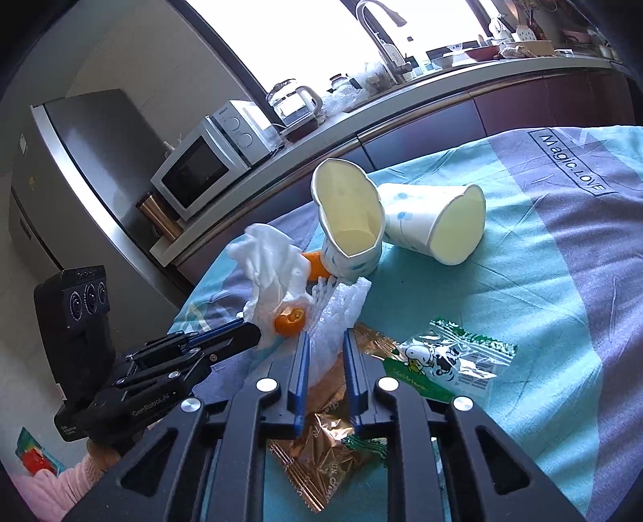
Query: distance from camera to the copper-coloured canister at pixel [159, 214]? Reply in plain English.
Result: The copper-coloured canister at pixel [159, 214] has a depth from the camera of 69.4 centimeters.
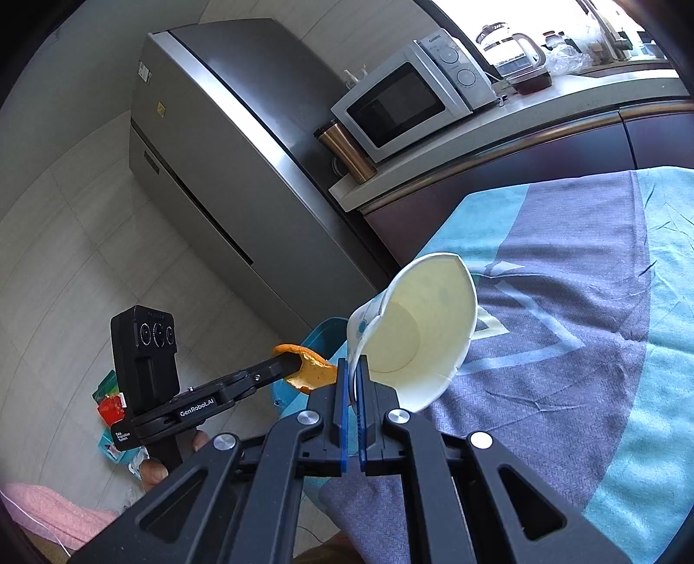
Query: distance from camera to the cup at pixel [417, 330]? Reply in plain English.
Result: The cup at pixel [417, 330] has a depth from the camera of 16.3 centimeters.
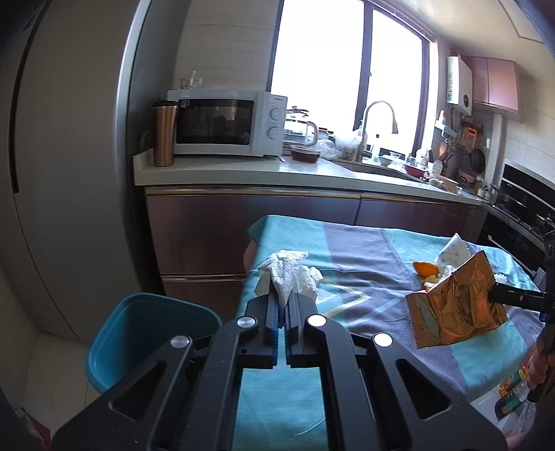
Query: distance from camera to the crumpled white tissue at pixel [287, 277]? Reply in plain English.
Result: The crumpled white tissue at pixel [287, 277] has a depth from the camera of 11.2 centimeters.
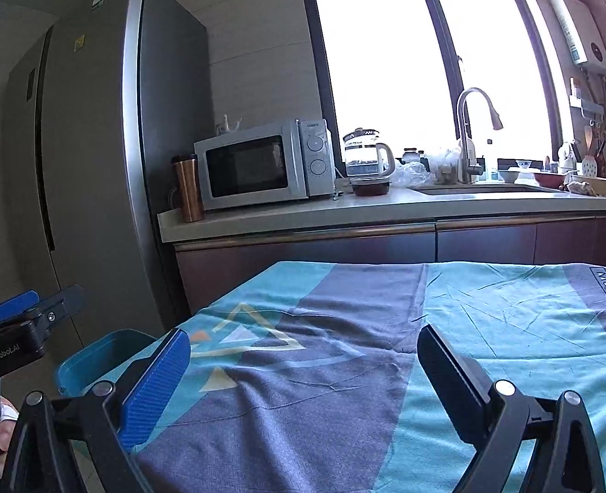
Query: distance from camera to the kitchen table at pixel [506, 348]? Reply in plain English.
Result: The kitchen table at pixel [506, 348] has a depth from the camera of 21.5 centimeters.
